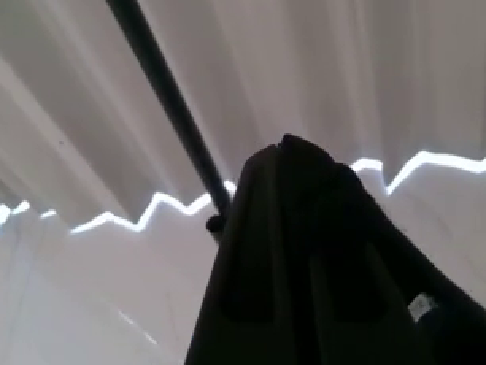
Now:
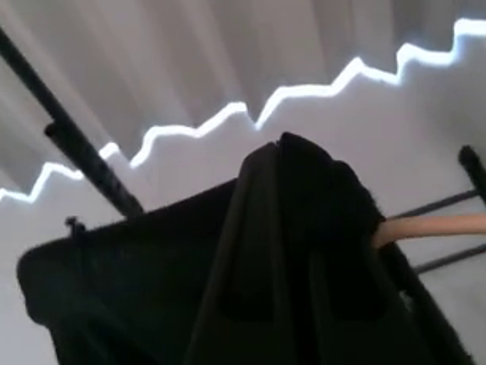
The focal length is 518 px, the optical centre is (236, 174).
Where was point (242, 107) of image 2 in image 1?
[377, 165]
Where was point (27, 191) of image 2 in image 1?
[135, 218]
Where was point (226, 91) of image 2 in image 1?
[362, 145]
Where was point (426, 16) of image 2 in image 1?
out of view
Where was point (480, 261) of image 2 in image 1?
out of view
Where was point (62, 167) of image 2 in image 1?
[173, 199]
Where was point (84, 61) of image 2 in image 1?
[223, 98]
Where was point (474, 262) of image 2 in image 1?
out of view
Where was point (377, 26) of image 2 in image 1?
out of view
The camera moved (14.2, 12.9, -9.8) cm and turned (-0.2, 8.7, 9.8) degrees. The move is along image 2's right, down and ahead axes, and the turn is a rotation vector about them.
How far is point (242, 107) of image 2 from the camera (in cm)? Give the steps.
Match in image 1: (377, 165)
Lens distortion: small
Without the rotation = (377, 165) rotated by (0.2, -8.7, -9.8) degrees = (292, 147)
Disparity in x = 292 - 242 = 50 px
Pixels from centre = 292 - 236 = 56 px
Depth = (focal length · move right - pixels from centre · move ahead) / disparity = (518 · 14.2 - 56 · (-9.8)) / 50 = (7355.6 - (-548.8)) / 50 = 7904.4 / 50 = 158.1 cm
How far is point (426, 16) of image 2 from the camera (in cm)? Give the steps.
Match in image 1: out of view, so can't triangulate
Estimated depth ≈ 140.6 cm
